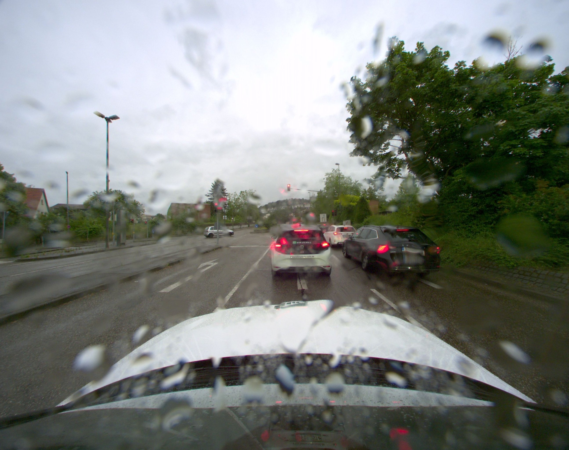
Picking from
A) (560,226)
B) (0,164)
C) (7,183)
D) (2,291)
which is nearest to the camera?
(2,291)

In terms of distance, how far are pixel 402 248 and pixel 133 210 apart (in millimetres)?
84240

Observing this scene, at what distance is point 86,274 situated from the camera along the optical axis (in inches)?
283

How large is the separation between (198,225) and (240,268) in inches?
1538

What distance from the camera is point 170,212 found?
75867mm

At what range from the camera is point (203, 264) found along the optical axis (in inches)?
328

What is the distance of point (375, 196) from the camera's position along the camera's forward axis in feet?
245

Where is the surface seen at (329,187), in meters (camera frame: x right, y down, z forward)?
(10.19, -8.81, 53.21)

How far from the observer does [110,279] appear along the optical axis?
18.7ft

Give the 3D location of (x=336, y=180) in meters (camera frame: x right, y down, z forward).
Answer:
(11.96, -10.80, 53.47)

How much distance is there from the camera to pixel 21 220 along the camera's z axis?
29398 mm

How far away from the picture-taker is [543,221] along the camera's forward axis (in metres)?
6.24

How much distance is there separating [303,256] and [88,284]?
17.6ft

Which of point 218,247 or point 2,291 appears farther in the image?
point 218,247

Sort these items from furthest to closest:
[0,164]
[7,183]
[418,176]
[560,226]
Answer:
[7,183]
[0,164]
[418,176]
[560,226]

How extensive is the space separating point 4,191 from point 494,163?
1888 inches

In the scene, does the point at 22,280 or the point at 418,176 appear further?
the point at 418,176

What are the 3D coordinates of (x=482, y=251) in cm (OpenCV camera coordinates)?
(598, 85, 657)

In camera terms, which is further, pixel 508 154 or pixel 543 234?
pixel 508 154

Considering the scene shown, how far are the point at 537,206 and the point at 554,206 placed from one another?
33 cm

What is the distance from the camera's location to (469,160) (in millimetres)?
10268

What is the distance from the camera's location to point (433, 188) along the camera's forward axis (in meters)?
10.9

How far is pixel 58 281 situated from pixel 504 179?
1505cm
